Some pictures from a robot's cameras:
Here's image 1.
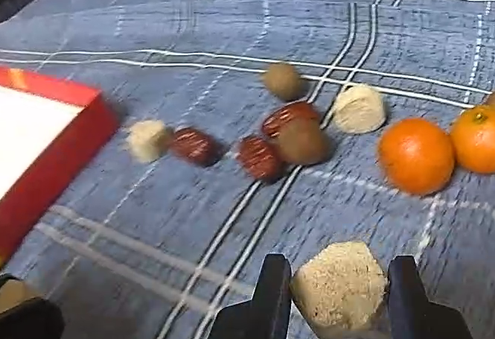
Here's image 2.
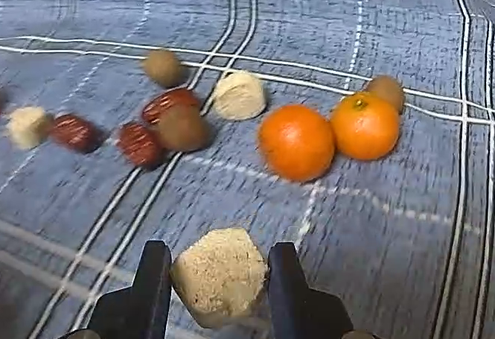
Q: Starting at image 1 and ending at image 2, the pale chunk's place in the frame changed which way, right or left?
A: left
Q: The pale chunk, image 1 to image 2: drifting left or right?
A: left
